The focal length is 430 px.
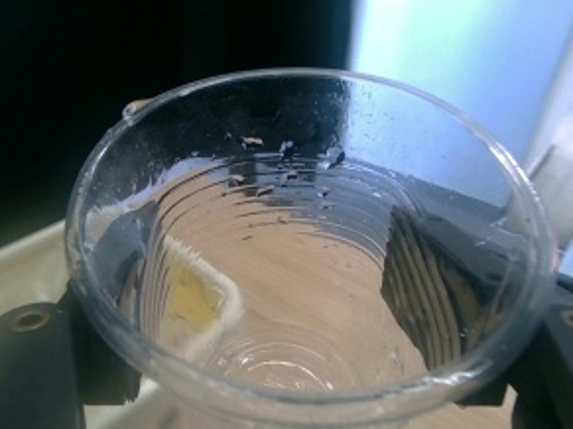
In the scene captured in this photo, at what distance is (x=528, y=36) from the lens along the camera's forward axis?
4.940 feet

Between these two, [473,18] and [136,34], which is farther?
[473,18]

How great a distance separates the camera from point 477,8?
5.010 feet

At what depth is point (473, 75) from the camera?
1.631 meters

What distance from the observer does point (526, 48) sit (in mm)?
1523

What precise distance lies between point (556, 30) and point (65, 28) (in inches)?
58.90

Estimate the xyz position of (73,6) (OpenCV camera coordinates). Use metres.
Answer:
(-0.548, -0.537, 1.042)

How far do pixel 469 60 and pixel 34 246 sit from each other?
167.1 cm

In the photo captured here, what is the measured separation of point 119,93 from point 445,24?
1169mm

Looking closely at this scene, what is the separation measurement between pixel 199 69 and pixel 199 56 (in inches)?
1.79

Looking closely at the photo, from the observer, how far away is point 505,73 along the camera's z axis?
158.4 cm

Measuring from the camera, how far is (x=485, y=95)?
1.644m

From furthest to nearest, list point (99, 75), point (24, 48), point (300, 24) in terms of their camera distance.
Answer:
point (300, 24)
point (99, 75)
point (24, 48)

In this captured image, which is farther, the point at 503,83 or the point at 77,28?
the point at 503,83

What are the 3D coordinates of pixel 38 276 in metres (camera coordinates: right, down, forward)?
(-0.177, 0.044, 0.287)

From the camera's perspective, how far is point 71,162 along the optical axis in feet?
3.868

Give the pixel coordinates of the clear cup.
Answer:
[306, 250]

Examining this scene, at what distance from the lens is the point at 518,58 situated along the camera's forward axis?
1547 mm
